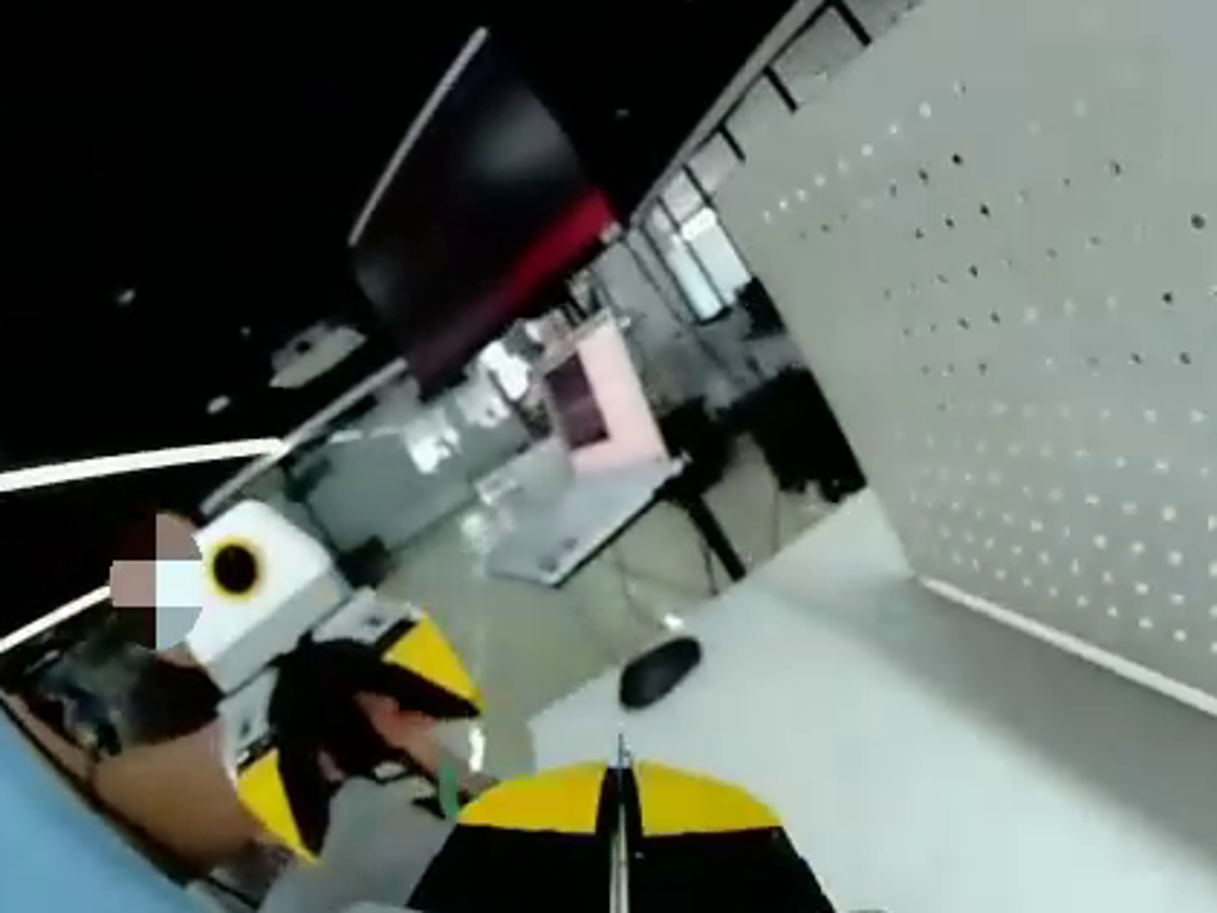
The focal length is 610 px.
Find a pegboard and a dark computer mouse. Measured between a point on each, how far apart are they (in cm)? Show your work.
Pegboard: pixel (1099, 339), depth ≈ 19.5 cm
Dark computer mouse: pixel (648, 680), depth ≈ 57.6 cm
Gap in the image plane ≈ 30.9 cm
Depth gap = 57.6 − 19.5 = 38.1 cm
Distance = √(gap in the image plane² + depth gap²) = √(30.9² + 38.1²) = 49.1 cm
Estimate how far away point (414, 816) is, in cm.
38.8
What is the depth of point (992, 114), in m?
0.178
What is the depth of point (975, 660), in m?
0.370
